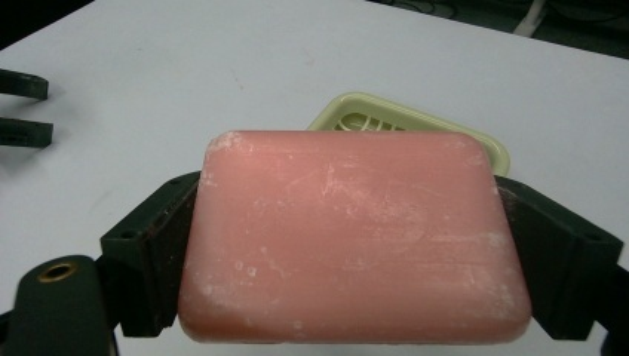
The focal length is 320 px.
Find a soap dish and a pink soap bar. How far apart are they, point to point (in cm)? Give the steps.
Soap dish: at (359, 111), depth ≈ 23.6 cm
Pink soap bar: at (352, 248), depth ≈ 6.9 cm
Offset in the image plane ≈ 6.8 cm
Depth offset = 23.6 - 6.9 = 16.7 cm
Straight-line distance = √(offset in the image plane² + depth offset²) = √(6.8² + 16.7²) = 18.0 cm
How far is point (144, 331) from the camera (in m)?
0.067
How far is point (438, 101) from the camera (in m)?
0.263
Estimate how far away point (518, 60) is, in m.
0.281
